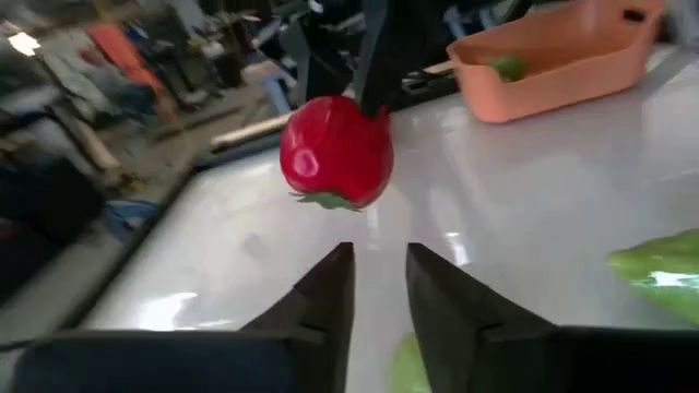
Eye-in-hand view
Query: What vertical jog, in the tool frame, puts the fingertips in line with the tomato? I need it in inches.
Result: Shift 0.7 inches up to line up.
Query: Determine if the end effector, advanced 5 inches along its pointing direction, would still be short of the tomato. Reply YES or NO.
Result: NO
Query: How far across, left or right, is the tomato from the jaws? I need it in inches.
Result: Looks like 0.7 inches left.
